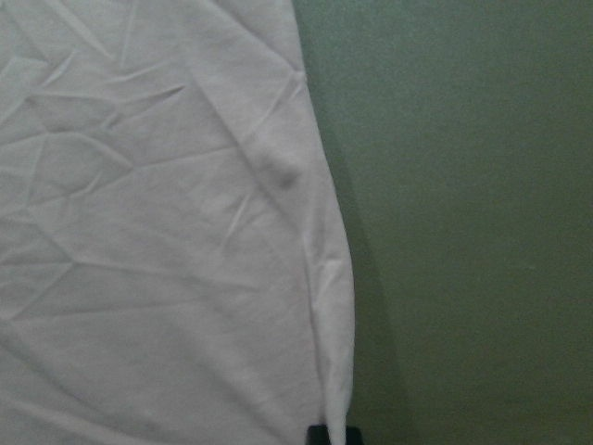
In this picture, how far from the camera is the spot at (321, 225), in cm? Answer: 15.2 centimetres
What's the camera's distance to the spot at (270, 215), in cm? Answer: 15.4 centimetres
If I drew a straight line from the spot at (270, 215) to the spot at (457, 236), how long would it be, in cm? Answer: 6.7 centimetres
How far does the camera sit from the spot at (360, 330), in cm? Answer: 15.0 centimetres
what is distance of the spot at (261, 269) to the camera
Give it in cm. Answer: 15.2 centimetres
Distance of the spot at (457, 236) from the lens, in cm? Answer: 15.2 centimetres
